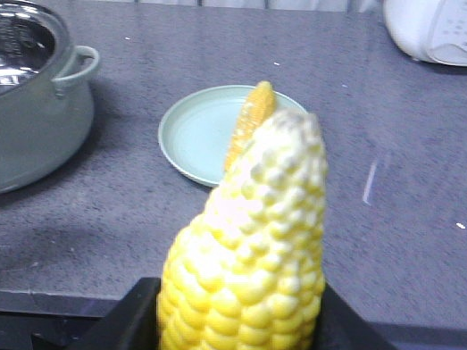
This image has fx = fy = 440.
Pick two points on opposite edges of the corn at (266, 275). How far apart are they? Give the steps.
True span ~ 3.7 cm
Edge pixels: (165, 263), (324, 282)
Span in the image = sqrt((324 - 165)**2 + (282 - 263)**2) = 160 px
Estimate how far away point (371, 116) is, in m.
0.626
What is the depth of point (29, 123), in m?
0.464
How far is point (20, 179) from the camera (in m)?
0.495
